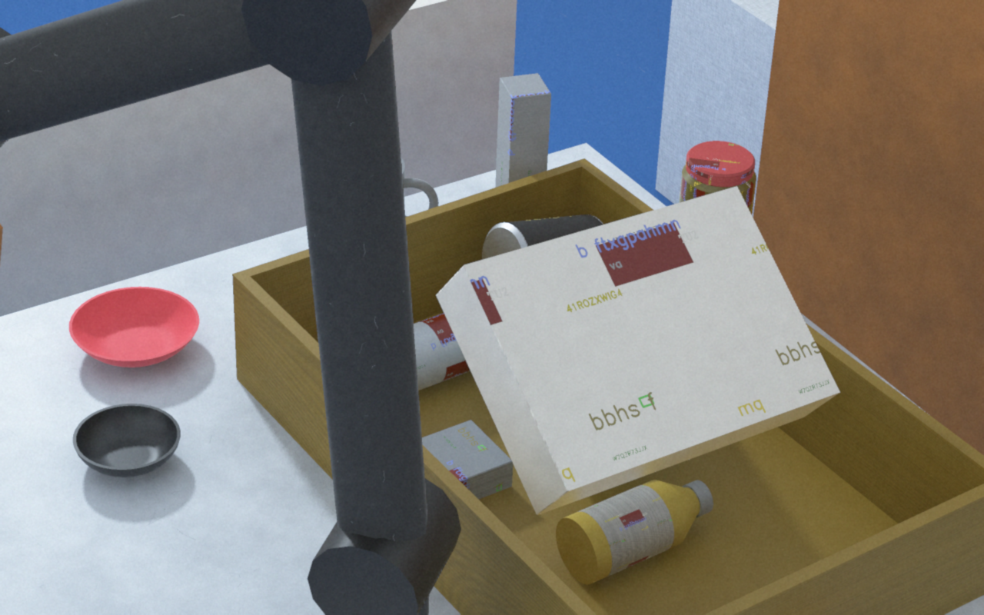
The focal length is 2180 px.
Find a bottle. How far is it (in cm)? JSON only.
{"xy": [629, 527], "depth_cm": 181.7}
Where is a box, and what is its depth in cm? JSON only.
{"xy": [634, 346], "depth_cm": 180.4}
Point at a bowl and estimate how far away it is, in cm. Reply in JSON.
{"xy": [134, 326], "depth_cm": 211.9}
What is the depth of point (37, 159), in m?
2.267
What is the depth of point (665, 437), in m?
1.779
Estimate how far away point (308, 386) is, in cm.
192.4
